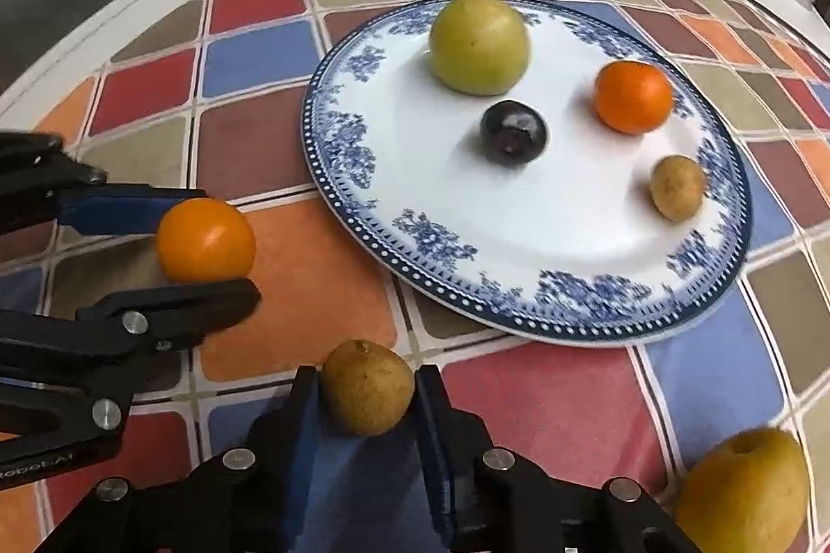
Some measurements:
The physical width of the brown kiwi-like fruit @ (366, 382) comes out to twenty-six millimetres.
